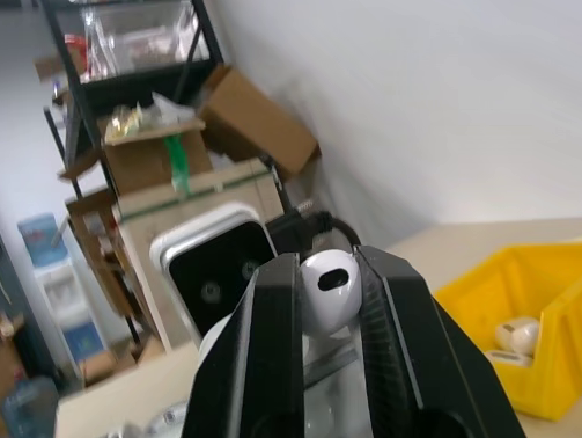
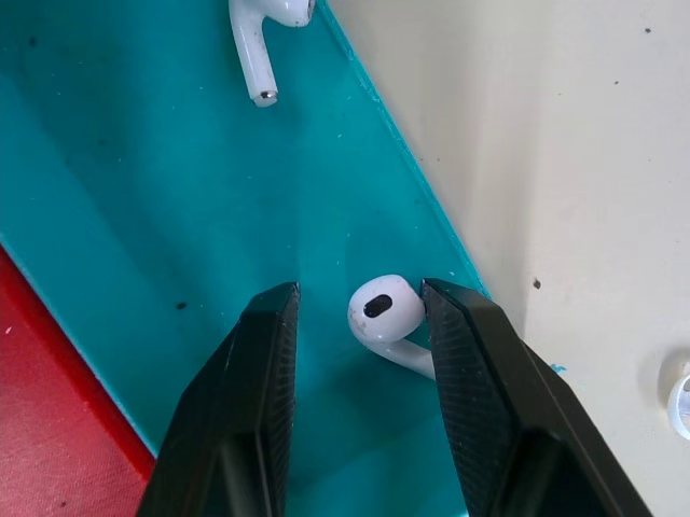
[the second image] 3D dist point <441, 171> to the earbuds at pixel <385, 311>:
4.2 centimetres
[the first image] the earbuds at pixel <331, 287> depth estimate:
9.3 centimetres
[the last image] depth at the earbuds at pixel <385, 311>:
9.5 centimetres
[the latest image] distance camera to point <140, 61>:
10.0 centimetres
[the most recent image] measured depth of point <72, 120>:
10.0 centimetres
